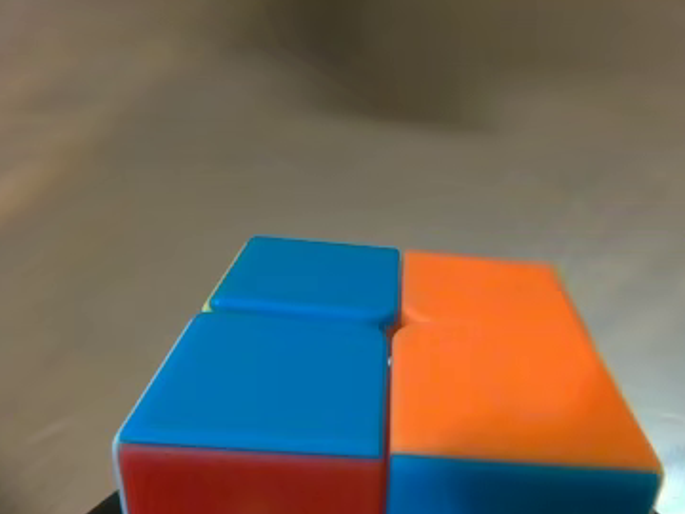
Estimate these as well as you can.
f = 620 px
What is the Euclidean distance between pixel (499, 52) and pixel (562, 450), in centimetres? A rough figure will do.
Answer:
about 17 centimetres
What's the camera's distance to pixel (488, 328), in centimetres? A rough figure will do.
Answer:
about 8 centimetres
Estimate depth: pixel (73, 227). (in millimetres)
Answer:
about 243 millimetres
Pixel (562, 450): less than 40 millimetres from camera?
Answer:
no
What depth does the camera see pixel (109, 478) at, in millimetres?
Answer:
about 259 millimetres
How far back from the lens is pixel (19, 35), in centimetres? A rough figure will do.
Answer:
about 23 centimetres
